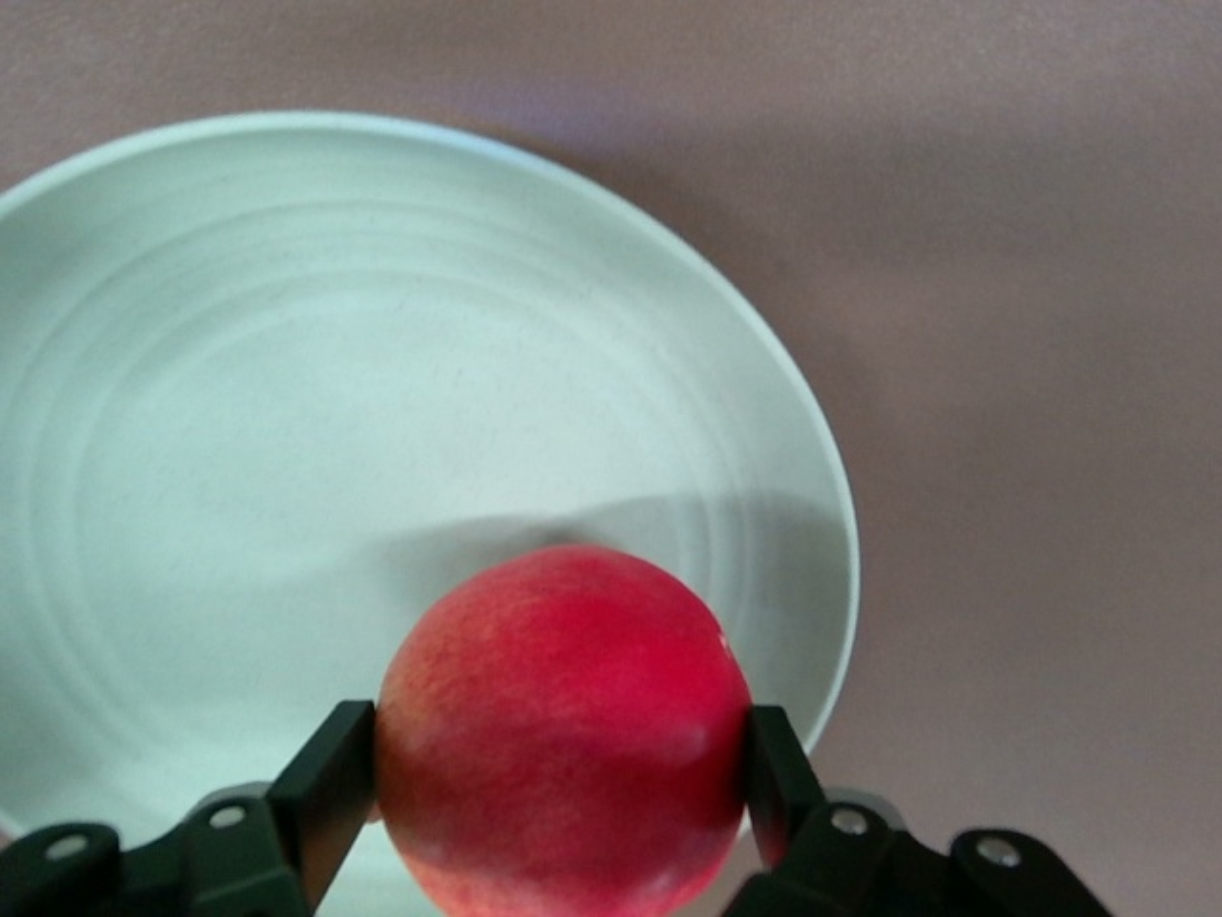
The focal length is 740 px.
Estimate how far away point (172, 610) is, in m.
0.191
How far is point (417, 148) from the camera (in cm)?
14.4
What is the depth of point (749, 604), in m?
0.197
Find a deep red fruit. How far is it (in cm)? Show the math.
Location: (562, 707)
Endpoints: (377, 730), (741, 730)
Size in the image = 741 − 377 = 364 px
Actual size ≈ 6.9 cm
Distance = focal length × actual size / size in the image = 740 × 6.9 / 364 = 14.0 cm
